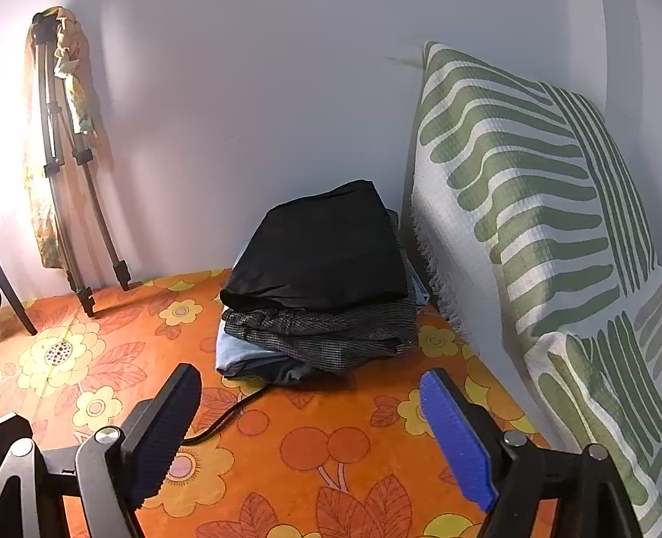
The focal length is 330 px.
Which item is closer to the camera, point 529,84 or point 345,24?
point 345,24

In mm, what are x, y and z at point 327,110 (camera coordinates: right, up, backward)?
(-3, 267, -502)

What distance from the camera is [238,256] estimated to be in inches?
22.45

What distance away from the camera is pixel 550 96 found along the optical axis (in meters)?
0.519

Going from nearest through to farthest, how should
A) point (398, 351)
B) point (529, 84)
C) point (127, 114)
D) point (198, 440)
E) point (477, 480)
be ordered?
1. point (477, 480)
2. point (198, 440)
3. point (398, 351)
4. point (127, 114)
5. point (529, 84)

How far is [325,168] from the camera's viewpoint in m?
0.550

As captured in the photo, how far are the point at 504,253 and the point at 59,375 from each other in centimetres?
64.5

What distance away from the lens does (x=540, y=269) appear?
0.357 metres

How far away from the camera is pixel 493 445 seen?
69 millimetres

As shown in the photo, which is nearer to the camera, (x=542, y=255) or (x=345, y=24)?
(x=542, y=255)

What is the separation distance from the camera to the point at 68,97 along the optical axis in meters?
0.289

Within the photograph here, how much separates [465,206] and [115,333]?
0.565 metres

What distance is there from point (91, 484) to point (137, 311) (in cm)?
48.9

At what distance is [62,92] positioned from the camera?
0.982 ft

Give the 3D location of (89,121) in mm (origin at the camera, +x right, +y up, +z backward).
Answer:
(-328, 212, -325)

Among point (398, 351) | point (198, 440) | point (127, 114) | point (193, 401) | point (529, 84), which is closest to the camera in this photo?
point (193, 401)

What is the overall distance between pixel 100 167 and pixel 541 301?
2.216ft

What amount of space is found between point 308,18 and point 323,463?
60.5cm

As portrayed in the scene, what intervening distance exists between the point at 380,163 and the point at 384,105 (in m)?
0.109

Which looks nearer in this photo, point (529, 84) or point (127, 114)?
point (127, 114)

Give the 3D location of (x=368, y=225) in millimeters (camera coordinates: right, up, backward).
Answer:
(48, 56, -410)

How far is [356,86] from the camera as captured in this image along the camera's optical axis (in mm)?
495

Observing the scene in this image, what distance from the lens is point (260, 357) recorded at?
1.134 feet
